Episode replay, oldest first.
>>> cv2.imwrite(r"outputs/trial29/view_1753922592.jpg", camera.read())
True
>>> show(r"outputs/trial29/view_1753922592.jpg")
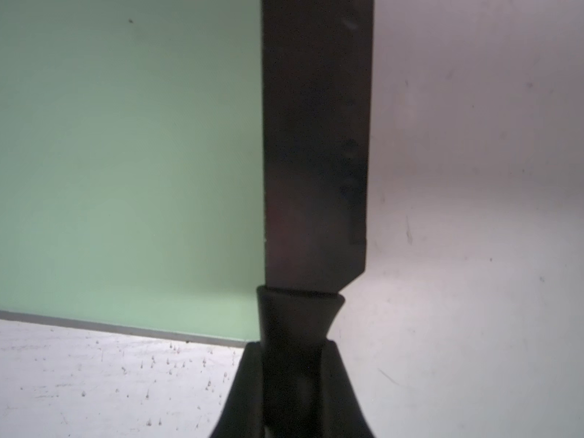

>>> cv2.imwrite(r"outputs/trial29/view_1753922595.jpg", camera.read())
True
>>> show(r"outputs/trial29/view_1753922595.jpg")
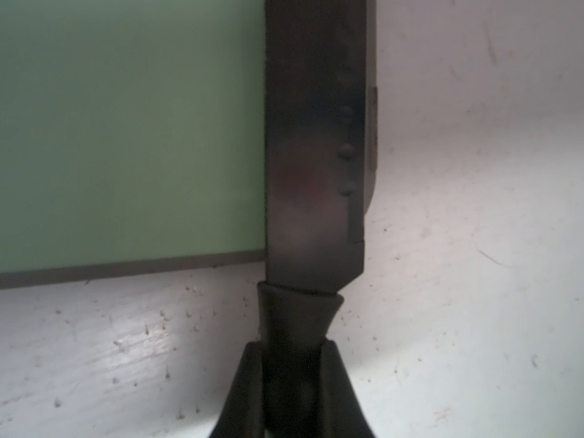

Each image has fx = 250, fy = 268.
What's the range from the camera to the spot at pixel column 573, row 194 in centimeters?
Approx. 14.0 centimetres
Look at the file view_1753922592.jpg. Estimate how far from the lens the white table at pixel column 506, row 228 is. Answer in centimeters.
Approx. 17.4 centimetres
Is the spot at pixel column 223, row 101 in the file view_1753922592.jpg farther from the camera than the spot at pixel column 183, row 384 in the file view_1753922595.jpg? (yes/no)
Yes
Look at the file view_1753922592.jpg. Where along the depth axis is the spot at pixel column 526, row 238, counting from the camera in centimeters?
Approx. 17.7 centimetres
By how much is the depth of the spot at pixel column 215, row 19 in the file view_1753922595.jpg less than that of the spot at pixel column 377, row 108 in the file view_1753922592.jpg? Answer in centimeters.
7.1 centimetres
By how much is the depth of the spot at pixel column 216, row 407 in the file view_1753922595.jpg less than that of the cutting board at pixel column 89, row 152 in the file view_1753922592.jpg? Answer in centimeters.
3.3 centimetres
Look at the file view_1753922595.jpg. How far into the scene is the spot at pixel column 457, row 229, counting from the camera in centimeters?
Approx. 12.2 centimetres
